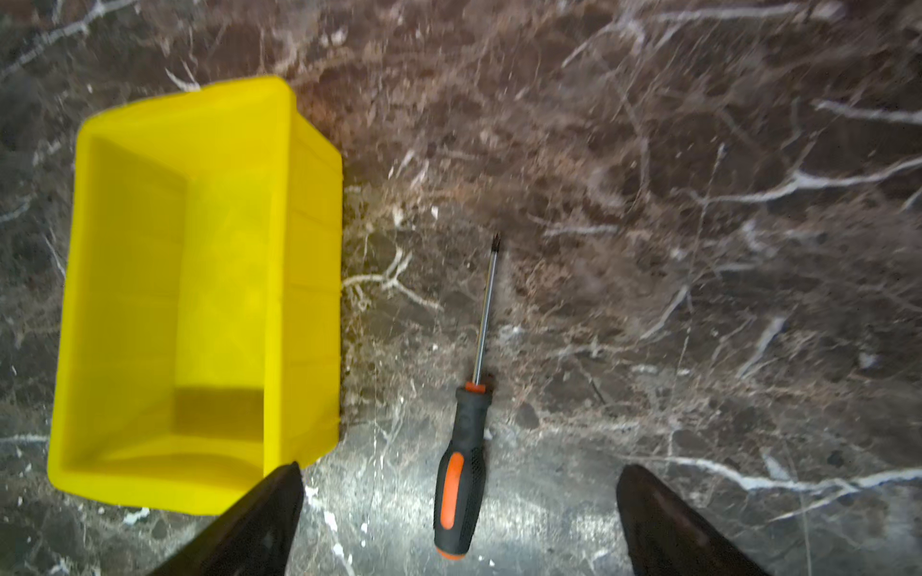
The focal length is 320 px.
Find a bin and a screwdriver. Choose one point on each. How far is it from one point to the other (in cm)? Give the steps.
Bin: at (197, 394), depth ≈ 27.3 cm
Screwdriver: at (462, 466), depth ≈ 20.1 cm
Difference in the image plane ≈ 22.4 cm
Depth difference = 27.3 − 20.1 = 7.2 cm
Distance = √(difference in the image plane² + depth difference²) = √(22.4² + 7.2²) = 23.5 cm
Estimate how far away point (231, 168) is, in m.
0.278
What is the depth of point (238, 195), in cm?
28.2
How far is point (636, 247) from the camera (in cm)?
21.4
